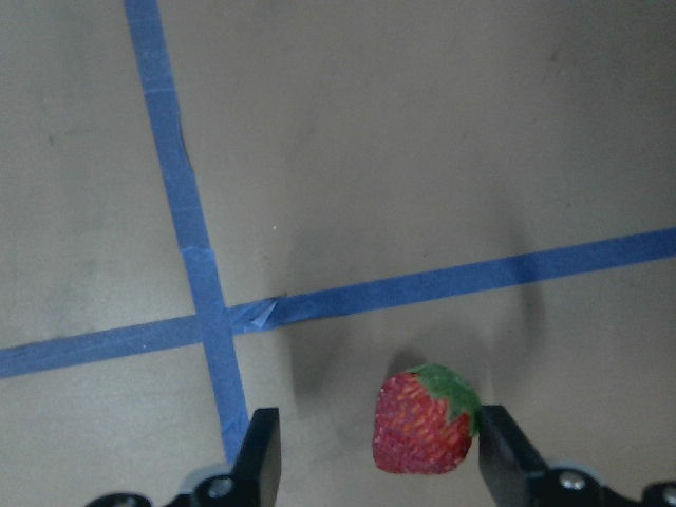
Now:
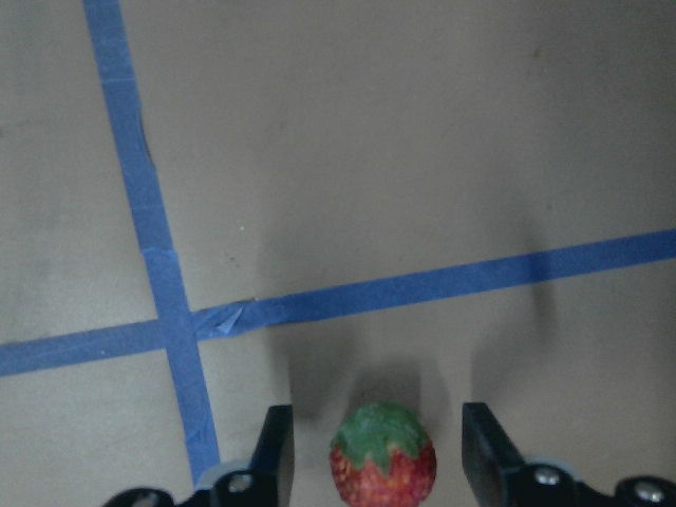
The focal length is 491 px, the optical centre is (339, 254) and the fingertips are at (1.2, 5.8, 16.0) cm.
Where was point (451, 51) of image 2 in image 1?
[471, 56]
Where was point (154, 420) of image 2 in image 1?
[192, 411]
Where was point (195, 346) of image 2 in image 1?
[231, 340]
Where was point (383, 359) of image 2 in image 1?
[406, 353]
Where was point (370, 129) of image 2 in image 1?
[394, 133]
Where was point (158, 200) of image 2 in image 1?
[197, 202]
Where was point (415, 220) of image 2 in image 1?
[438, 219]
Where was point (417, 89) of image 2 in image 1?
[439, 93]
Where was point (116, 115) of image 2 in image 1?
[158, 123]
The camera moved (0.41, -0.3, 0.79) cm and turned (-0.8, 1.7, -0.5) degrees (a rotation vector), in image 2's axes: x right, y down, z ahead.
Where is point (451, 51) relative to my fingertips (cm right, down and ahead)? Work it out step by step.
Same point in image 1: (471, 56)
Lens distortion: small
With the camera's turn undone = (471, 56) rotated by (0.8, -1.7, 0.5) degrees = (458, 51)
Parallax in x = 458 - 451 = 7 px, too small to triangulate
Depth by eye: about 14.9 cm
Right of the camera = (x - centre x) * depth / focal length = (451 - 339) * 14.9 / 491 = 3.4 cm
Down from the camera = (y - centre y) * depth / focal length = (51 - 254) * 14.9 / 491 = -6.2 cm
Offset = (right, down, depth) - fingertips = (3.4, -6.2, 14.9) - (1.2, 5.8, 16.0) = (2.2, -12.0, -1.1) cm
Would the fingertips close on that exact spot? no
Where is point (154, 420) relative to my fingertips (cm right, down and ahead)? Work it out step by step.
Same point in image 1: (192, 411)
Lens distortion: small
With the camera's turn undone = (192, 411) rotated by (0.8, -1.7, 0.5) degrees = (175, 404)
Parallax in x = 175 - 154 = 21 px
Pixels from centre = 175 - 339 = -164 px
Depth = (focal length * move right - pixels from centre * move ahead) / parallax = (491 * 0.41 - (-164) * 0.79) / 21 = (201.31 - (-129.56)) / 21 = 330.87 / 21 = 15.8 cm
Right of the camera = (x - centre x) * depth / focal length = (154 - 339) * 15.8 / 491 = -6.0 cm
Down from the camera = (y - centre y) * depth / focal length = (420 - 254) * 15.8 / 491 = 5.3 cm
Offset = (right, down, depth) - fingertips = (-6.0, 5.3, 15.8) - (1.2, 5.8, 16.0) = (-7.2, -0.5, -0.2) cm
Would the fingertips close on that exact spot? no
